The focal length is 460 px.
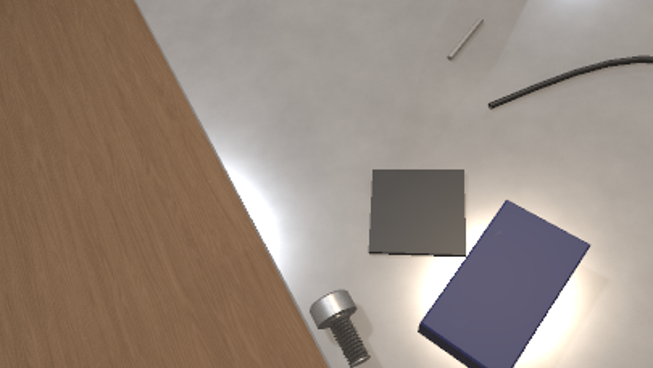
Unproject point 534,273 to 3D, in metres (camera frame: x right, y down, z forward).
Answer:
(0.129, 0.056, 0.292)

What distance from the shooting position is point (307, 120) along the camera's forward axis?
0.412 metres

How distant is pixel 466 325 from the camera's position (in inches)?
11.14

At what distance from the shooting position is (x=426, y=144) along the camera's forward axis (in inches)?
15.12

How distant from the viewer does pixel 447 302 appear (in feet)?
0.954

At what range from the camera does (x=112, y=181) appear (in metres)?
1.232

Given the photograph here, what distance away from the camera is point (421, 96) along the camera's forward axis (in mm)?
406

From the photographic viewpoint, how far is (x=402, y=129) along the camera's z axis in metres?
0.394

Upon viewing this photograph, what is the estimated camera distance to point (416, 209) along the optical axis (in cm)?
35.4

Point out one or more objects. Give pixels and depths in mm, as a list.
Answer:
- tile (418, 212): 352 mm
- block (502, 291): 290 mm
- bolt (339, 322): 305 mm

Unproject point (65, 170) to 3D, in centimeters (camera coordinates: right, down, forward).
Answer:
(-73.0, -3.7, 127.2)
